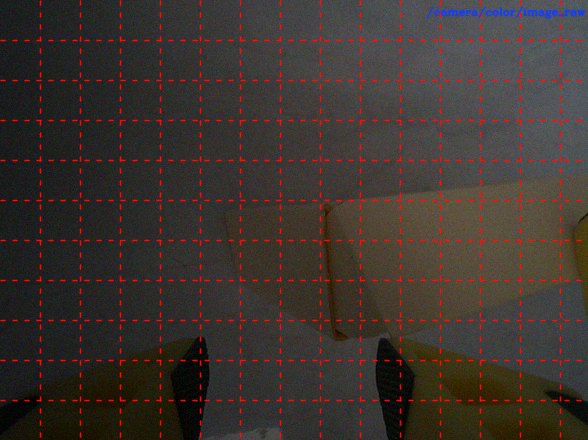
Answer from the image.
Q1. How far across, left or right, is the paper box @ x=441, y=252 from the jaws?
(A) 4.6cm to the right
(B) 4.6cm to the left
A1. A

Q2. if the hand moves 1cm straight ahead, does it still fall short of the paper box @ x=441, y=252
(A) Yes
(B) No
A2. A

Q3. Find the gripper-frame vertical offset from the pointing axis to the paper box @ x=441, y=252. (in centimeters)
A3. 1.6cm up

